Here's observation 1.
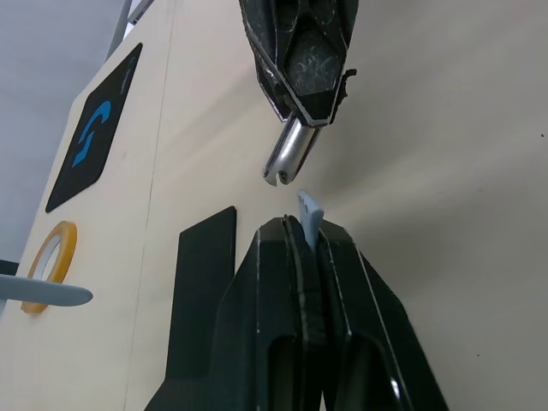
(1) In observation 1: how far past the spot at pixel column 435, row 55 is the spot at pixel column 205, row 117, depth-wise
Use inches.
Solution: About 5.6 in.
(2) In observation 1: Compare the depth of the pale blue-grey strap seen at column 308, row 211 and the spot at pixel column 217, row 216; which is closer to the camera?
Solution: The pale blue-grey strap seen at column 308, row 211.
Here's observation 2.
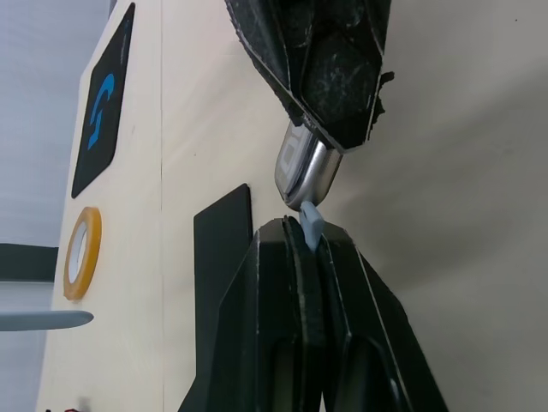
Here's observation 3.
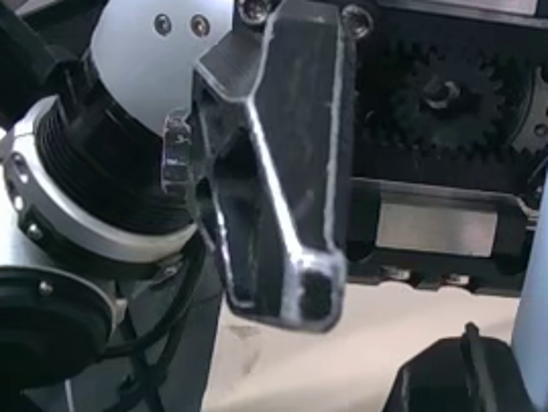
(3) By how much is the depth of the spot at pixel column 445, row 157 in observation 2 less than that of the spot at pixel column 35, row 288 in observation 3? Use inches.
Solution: 6.9 in.
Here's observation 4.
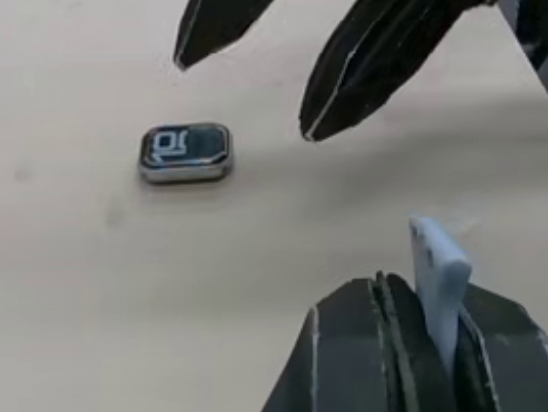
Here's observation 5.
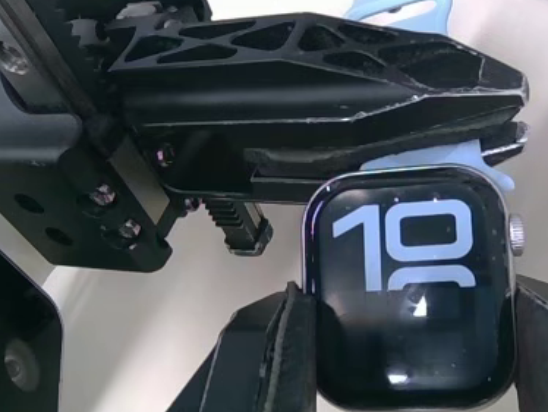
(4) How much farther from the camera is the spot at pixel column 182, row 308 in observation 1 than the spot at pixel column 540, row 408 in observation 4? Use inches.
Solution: 5.5 in.
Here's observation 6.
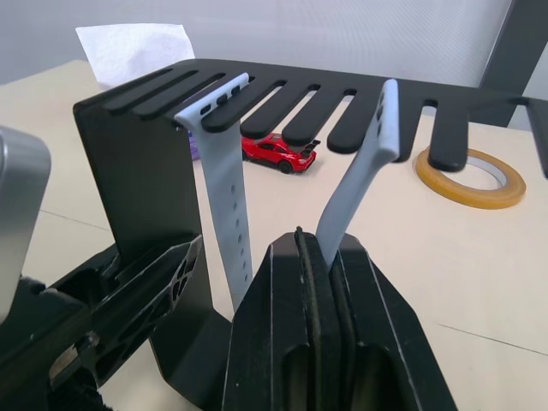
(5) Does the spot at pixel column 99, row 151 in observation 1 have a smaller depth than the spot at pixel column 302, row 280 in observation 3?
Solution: No.
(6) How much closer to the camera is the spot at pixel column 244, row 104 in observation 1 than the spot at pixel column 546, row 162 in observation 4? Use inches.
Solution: 3.3 in.
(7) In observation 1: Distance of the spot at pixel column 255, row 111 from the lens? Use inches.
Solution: About 9.3 in.
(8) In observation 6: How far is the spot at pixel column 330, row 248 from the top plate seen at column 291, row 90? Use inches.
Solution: About 1.7 in.
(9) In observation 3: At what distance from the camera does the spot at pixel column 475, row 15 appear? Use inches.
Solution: About 4.9 in.
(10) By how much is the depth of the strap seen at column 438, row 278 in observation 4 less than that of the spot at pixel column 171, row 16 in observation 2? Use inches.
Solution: 10.9 in.
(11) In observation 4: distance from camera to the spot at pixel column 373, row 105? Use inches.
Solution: About 11.9 in.
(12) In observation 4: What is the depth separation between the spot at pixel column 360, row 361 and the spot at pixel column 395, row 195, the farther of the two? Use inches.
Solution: About 9.7 in.
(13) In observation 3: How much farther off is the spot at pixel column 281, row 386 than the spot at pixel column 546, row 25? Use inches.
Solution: About 8.3 in.
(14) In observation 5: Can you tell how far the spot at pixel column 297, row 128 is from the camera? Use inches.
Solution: About 4.0 in.
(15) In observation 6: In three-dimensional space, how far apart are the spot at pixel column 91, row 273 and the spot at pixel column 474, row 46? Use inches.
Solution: About 28.0 in.
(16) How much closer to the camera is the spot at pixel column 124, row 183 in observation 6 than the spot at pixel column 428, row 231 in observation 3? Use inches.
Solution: 1.2 in.
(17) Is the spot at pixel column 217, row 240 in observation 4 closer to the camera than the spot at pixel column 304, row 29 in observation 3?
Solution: No.
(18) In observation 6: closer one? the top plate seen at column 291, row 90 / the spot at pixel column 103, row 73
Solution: The top plate seen at column 291, row 90.
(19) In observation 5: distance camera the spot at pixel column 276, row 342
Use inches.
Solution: About 3.1 in.
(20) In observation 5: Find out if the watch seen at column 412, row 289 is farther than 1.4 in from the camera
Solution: Yes.
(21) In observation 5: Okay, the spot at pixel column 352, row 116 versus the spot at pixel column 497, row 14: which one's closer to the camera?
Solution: The spot at pixel column 352, row 116.
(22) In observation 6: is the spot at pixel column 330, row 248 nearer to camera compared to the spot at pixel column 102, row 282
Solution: Yes.
